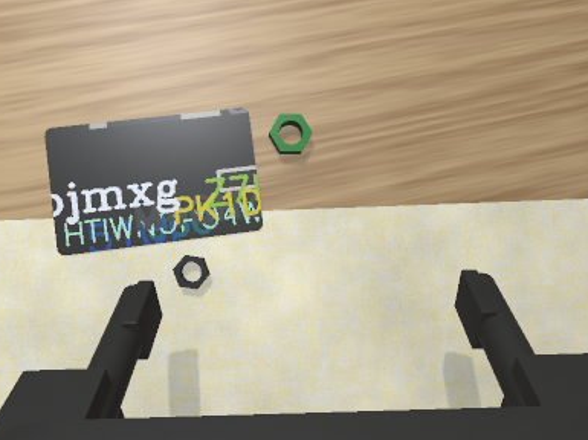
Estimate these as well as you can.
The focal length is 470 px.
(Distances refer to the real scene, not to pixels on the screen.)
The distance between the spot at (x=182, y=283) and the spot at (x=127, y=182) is 2 in.
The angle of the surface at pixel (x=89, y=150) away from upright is 90°.
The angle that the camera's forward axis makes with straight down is 5°.
